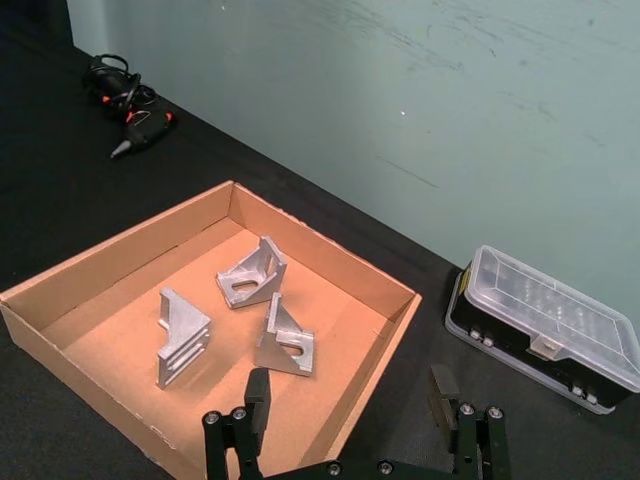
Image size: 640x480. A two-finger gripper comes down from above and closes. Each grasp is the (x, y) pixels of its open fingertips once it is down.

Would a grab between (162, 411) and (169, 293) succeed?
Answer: Yes

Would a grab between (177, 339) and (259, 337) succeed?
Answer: No

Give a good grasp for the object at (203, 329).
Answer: [[147, 346], [222, 343]]

